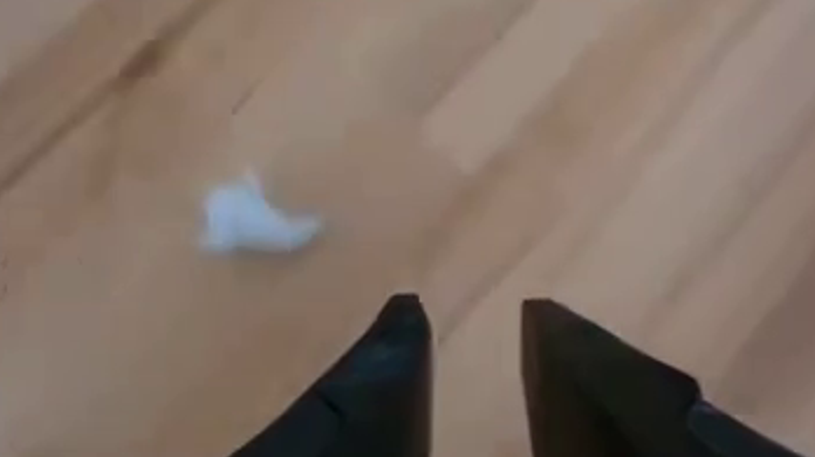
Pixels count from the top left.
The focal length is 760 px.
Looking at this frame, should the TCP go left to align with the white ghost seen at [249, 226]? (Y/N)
Y
